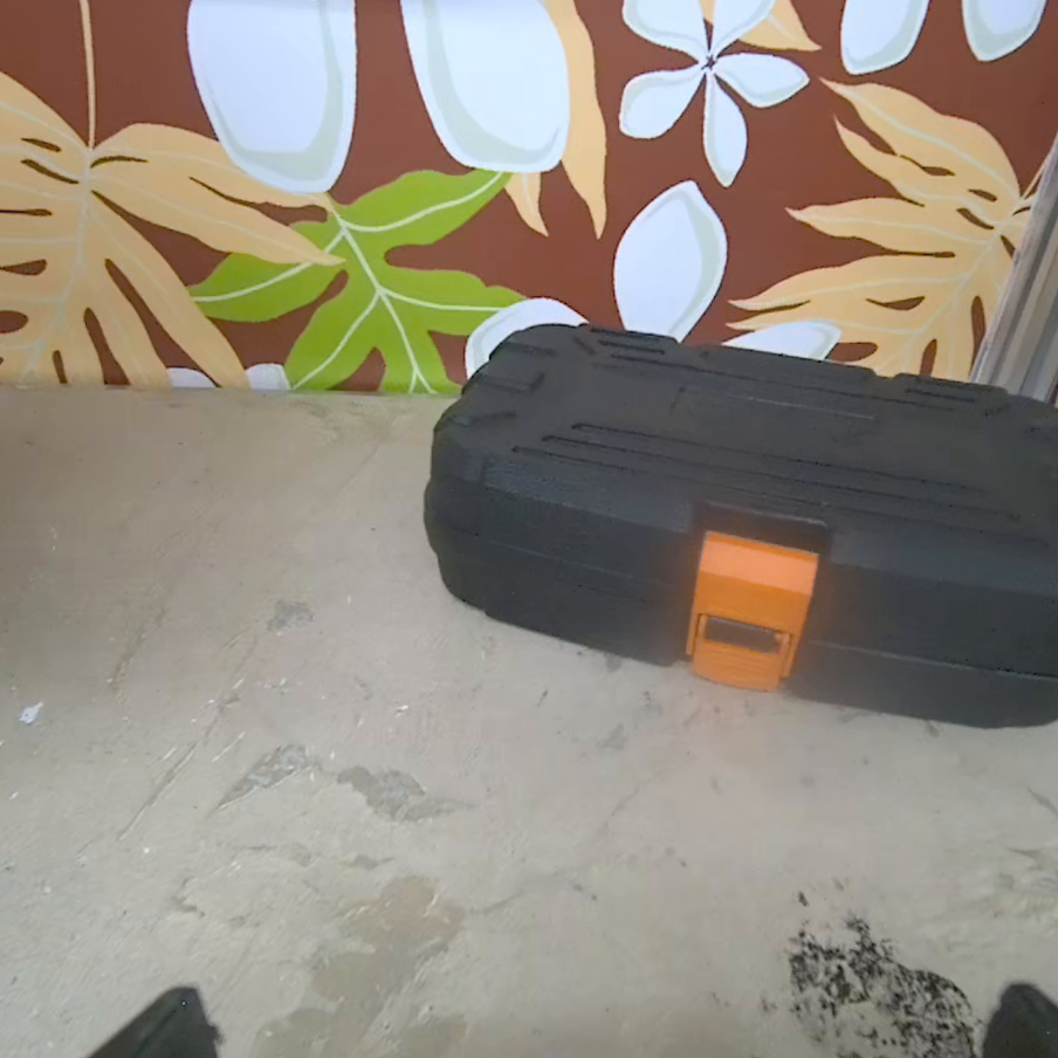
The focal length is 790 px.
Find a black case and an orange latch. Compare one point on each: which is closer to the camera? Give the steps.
Black case: pixel (612, 447), depth ≈ 27.8 cm
Orange latch: pixel (753, 589), depth ≈ 25.2 cm
Comparison: 25.2 < 27.8
Answer: orange latch
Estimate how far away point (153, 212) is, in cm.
42.4
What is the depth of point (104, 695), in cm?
26.6
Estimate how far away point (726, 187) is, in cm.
43.7
